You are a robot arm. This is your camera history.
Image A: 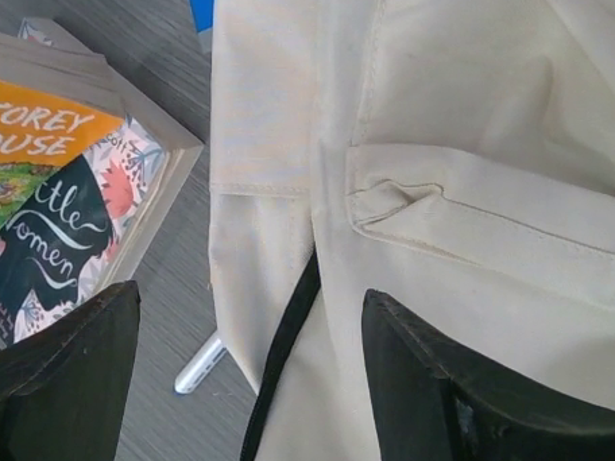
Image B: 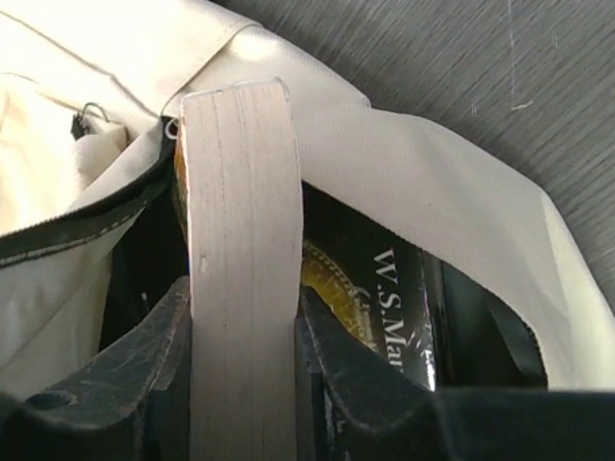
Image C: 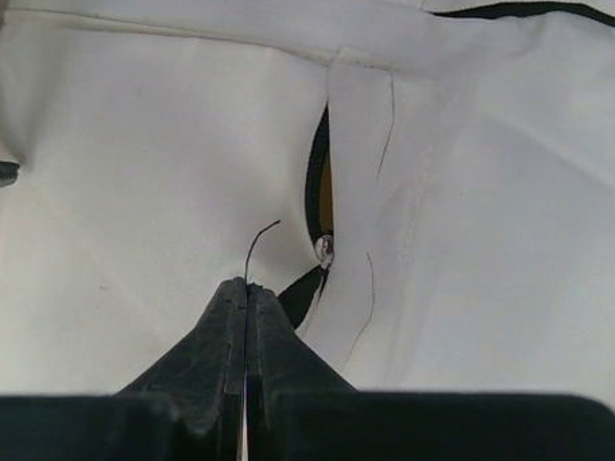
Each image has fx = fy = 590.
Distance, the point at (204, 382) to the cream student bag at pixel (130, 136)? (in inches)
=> 6.3 in.
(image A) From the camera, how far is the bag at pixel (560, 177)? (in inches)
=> 8.8 in.
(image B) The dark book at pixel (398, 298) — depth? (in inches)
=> 10.5 in.
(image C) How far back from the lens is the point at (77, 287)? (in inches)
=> 9.5 in.
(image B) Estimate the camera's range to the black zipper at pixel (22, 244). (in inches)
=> 6.3 in.
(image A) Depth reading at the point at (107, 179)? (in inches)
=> 12.4 in.
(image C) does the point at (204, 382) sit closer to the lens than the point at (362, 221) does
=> Yes.
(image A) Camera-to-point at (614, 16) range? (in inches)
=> 7.8 in.
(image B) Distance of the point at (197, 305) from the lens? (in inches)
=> 4.6 in.
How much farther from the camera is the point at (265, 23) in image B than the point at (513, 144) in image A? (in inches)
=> 2.8 in.
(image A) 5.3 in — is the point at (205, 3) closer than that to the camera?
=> No.
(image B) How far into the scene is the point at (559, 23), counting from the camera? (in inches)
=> 8.7 in.
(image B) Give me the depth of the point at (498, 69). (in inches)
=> 9.3 in.
